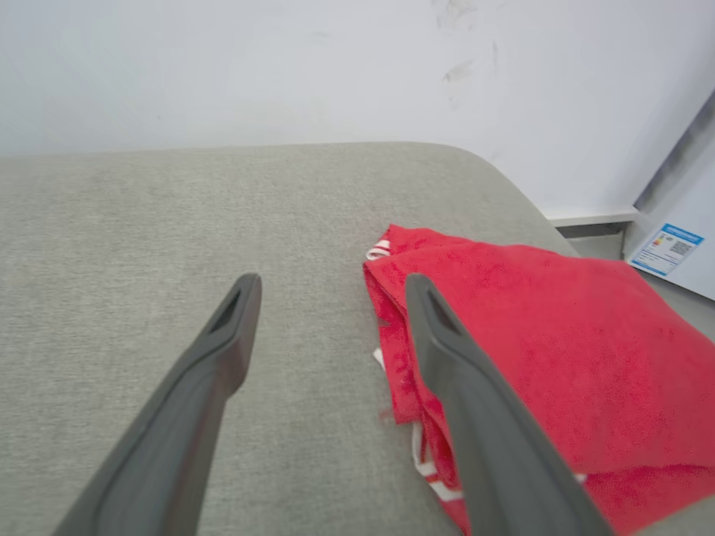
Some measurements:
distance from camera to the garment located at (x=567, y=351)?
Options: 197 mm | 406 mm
197 mm
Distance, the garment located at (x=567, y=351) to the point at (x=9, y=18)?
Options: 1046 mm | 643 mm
643 mm
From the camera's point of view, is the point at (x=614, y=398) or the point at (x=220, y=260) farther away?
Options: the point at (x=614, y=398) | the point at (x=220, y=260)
the point at (x=220, y=260)
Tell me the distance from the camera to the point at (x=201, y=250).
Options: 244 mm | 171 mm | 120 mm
244 mm
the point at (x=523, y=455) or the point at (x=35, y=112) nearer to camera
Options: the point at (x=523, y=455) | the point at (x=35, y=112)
the point at (x=523, y=455)
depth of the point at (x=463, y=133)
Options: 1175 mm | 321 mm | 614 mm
614 mm
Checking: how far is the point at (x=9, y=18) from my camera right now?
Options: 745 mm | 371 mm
371 mm
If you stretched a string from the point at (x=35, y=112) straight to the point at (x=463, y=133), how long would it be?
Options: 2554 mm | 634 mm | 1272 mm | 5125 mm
634 mm
